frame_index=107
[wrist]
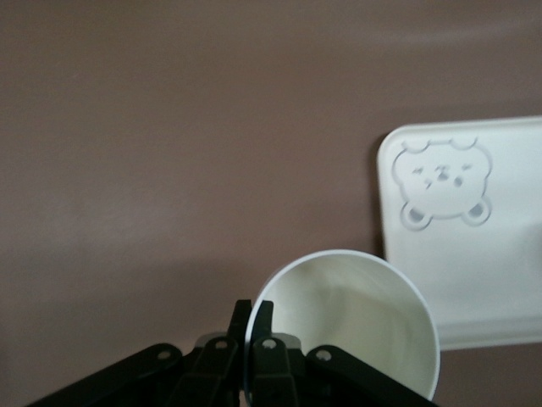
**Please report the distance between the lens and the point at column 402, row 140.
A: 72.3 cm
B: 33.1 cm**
B

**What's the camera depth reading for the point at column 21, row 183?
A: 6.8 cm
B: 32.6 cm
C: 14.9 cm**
B

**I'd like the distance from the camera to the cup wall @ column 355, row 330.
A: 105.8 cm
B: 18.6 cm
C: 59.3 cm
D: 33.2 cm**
B

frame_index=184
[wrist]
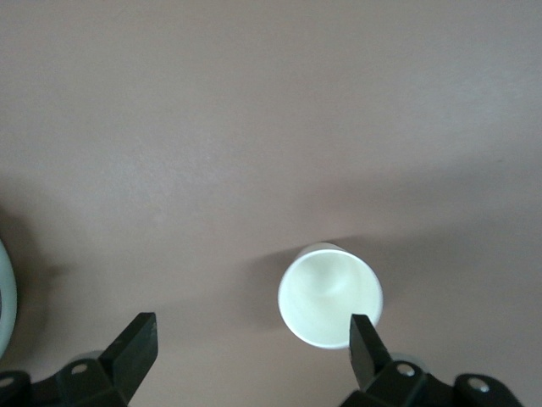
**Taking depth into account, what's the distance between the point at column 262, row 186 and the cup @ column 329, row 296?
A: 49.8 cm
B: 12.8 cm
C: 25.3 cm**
B

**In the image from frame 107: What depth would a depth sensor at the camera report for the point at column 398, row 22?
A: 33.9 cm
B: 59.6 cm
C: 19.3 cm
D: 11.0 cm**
A

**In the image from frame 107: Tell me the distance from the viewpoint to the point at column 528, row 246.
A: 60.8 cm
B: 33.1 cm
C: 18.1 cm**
B

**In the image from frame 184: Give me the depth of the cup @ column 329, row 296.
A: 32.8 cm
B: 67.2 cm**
A

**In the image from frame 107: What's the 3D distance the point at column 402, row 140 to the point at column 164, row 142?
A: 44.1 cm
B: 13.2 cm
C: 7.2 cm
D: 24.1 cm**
D

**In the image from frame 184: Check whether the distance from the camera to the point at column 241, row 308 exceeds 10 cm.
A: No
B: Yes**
B

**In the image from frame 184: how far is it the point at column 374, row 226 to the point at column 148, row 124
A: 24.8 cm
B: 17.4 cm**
A

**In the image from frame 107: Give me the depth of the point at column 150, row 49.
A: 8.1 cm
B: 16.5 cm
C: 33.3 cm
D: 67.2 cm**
C

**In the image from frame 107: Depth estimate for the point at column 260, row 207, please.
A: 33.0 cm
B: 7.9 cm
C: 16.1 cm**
A

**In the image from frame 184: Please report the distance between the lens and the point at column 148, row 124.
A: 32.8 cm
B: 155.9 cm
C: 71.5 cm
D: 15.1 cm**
A

